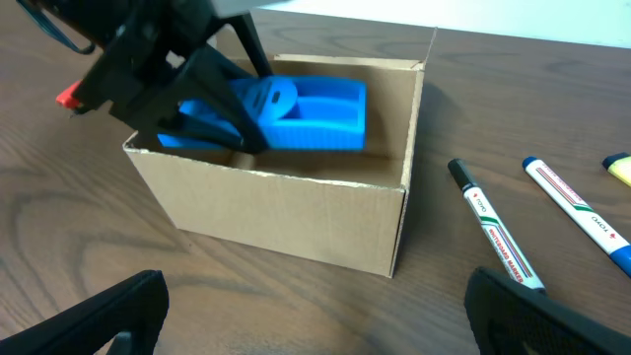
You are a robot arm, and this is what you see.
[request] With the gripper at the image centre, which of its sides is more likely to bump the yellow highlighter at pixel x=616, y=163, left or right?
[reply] Right
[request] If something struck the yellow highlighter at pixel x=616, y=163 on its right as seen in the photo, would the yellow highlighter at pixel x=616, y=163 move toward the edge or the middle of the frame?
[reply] The middle
